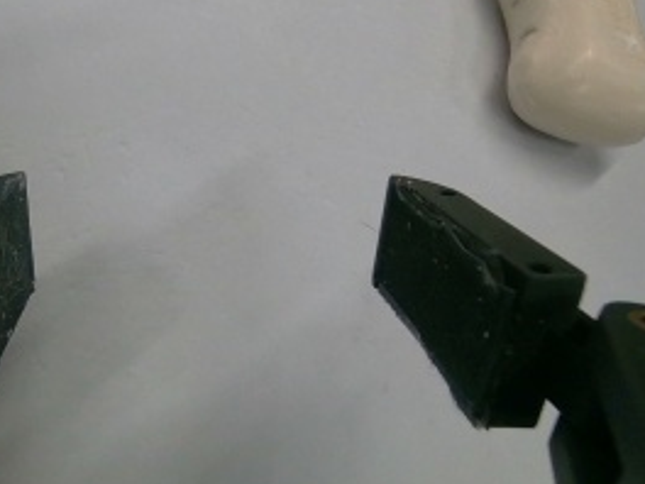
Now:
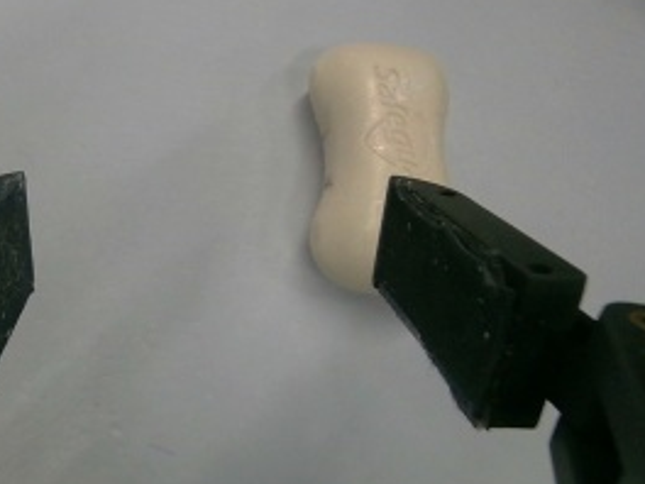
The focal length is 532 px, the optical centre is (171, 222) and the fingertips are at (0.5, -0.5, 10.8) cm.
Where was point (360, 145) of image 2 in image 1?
out of view
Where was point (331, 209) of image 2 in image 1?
[540, 47]
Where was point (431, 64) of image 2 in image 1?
out of view
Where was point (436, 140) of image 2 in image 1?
[634, 7]
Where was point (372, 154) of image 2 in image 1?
[581, 4]
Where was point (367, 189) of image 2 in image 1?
[579, 30]
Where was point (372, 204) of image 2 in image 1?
[586, 42]
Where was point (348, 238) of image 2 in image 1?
[562, 67]
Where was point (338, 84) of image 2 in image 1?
out of view
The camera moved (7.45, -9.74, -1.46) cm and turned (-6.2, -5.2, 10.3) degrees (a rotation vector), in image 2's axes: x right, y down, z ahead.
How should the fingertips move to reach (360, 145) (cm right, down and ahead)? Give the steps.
Same point in image 1: out of view, so can't triangulate
Depth: about 17.6 cm
Right of the camera = (x - centre x) * depth / focal length = (360 - 171) * 17.6 / 532 = 6.3 cm
Down from the camera = (y - centre y) * depth / focal length = (145 - 222) * 17.6 / 532 = -2.5 cm
From the fingertips = (right, down, depth) - fingertips = (6.3, -2.5, 17.6) - (0.5, -0.5, 10.8) = (5.8, -2.0, 6.8) cm
Would the fingertips close on that exact spot? no
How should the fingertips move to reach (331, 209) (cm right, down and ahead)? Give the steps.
Same point in image 1: (540, 47)
Lens distortion: small
Corrected for the turn = (540, 47) rotated by (6.2, 5.2, -10.3) degrees = (590, -112)
Disparity in y = -112 - 209 = -321 px
Pixels from centre = -112 - 222 = -334 px
Depth = (focal length * move down - pixels from centre * move ahead) / disparity = (532 * (-9.74) - (-334) * (-1.46)) / (-321) = (-5181.68 - 487.64) / (-321) = -5669.32 / (-321) = 17.7 cm
Right of the camera = (x - centre x) * depth / focal length = (331 - 171) * 17.7 / 532 = 5.3 cm
Down from the camera = (y - centre y) * depth / focal length = (209 - 222) * 17.7 / 532 = -0.4 cm
From the fingertips = (right, down, depth) - fingertips = (5.3, -0.4, 17.7) - (0.5, -0.5, 10.8) = (4.8, 0.1, 6.9) cm
Would the fingertips close on that exact spot? no
